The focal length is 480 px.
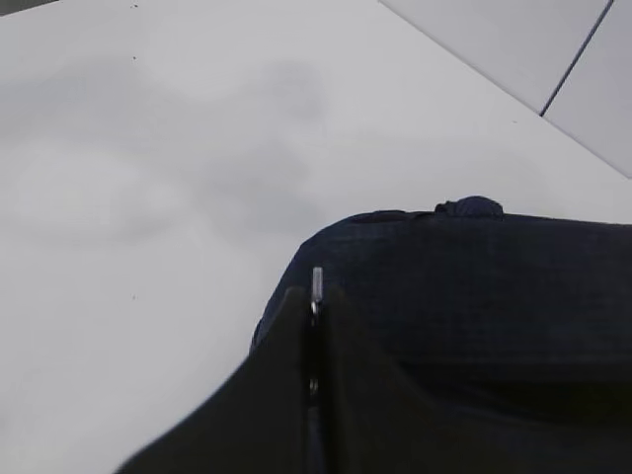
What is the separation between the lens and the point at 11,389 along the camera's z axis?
318 millimetres

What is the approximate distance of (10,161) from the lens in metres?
0.429

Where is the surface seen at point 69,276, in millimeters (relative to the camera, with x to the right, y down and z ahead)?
(-187, 43, 367)

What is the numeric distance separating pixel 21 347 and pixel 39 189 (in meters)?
0.142

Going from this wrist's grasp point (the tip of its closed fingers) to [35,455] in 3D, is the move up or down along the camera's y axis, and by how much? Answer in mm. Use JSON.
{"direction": "down", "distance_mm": 118}

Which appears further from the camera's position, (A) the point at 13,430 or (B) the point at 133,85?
(B) the point at 133,85

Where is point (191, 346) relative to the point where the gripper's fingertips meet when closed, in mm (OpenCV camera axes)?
(-88, 64, 219)

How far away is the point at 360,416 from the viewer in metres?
0.068

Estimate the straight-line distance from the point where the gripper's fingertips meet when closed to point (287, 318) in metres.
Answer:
0.024

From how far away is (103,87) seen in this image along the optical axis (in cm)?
49.2

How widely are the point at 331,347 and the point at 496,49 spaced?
21.07 inches

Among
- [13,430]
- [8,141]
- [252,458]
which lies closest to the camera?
[252,458]

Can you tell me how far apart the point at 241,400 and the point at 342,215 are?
1.128 ft

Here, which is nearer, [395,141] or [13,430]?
[13,430]

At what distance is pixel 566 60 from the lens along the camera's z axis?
0.483m

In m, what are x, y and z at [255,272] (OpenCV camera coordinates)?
(-0.049, 0.041, 0.377)

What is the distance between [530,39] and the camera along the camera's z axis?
0.503 meters

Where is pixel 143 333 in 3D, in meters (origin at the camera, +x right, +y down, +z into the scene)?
(-0.124, 0.081, 0.344)

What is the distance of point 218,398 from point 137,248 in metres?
0.337

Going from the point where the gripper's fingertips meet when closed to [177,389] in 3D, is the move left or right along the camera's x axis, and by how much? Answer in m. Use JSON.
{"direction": "left", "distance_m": 0.092}

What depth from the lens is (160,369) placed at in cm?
33.0

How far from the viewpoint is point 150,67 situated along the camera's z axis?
51.4 cm

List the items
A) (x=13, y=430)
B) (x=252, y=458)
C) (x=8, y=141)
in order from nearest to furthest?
(x=252, y=458), (x=13, y=430), (x=8, y=141)

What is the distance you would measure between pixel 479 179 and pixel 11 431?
40.5 centimetres

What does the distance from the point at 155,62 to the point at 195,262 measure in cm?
25.7

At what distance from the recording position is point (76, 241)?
15.17 inches
